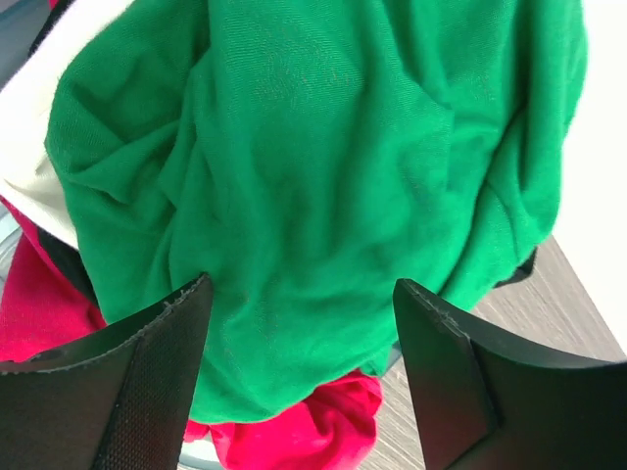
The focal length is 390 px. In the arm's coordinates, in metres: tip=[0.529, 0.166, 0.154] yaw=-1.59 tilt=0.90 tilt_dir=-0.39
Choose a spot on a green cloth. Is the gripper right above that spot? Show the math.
Green cloth: pixel (312, 152)
Spot straight below the gripper: (305, 284)
Offset right in the picture ≈ -0.005 m
Offset up in the picture ≈ 0.048 m
Picture right, in the arm's axes = (cos(yaw), sin(yaw)) = (cos(-1.59), sin(-1.59)) = (-0.019, -1.000)
Picture up, in the arm's axes = (-sin(yaw), cos(yaw)) = (1.000, -0.019)
Move = offset right * picture right + offset up * picture up = -0.005 * (-0.019, -1.000) + 0.048 * (1.000, -0.019) = (0.048, 0.004) m
Target = tip + move = (0.529, 0.166) + (0.048, 0.004) = (0.577, 0.170) m
Distance to move = sqrt(0.048^2 + 0.004^2) = 0.048 m
Lined up (within 0.02 m)? 0.048 >= 0.02, so no
